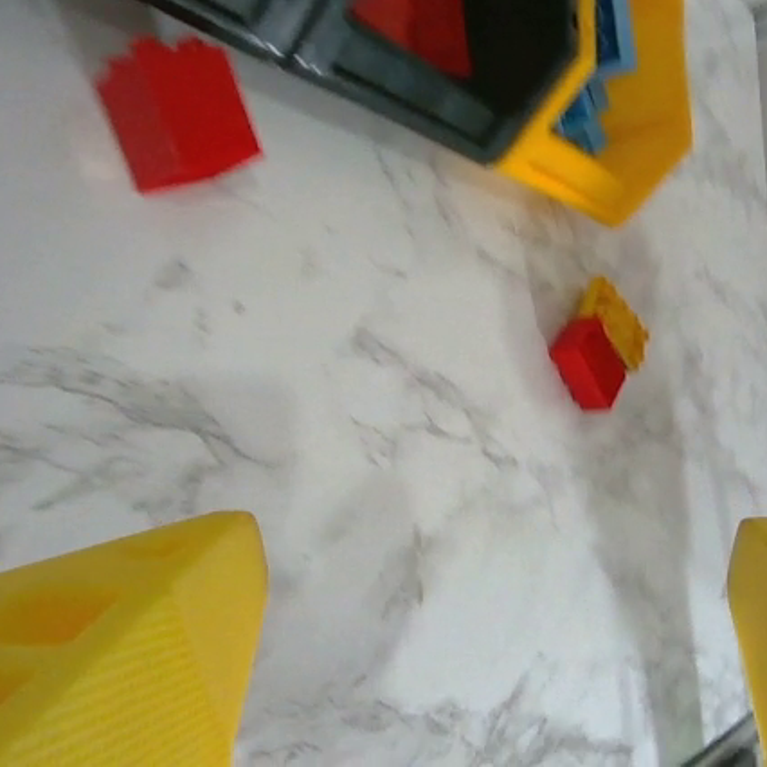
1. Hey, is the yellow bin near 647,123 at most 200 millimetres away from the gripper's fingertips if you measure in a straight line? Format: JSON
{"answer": false}
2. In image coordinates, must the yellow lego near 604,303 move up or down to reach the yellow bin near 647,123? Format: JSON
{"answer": "up"}
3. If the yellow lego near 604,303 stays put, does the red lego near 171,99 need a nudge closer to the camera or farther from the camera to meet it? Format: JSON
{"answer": "farther"}
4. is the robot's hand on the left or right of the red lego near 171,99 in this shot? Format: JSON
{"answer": "right"}
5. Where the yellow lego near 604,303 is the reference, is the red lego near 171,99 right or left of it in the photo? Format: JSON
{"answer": "left"}
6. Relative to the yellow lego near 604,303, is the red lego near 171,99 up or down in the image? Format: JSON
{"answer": "up"}
